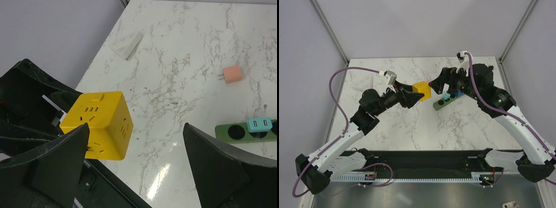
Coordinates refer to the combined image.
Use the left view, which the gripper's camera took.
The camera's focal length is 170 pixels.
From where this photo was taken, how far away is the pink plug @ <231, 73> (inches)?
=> 18.5
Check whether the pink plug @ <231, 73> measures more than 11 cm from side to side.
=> No
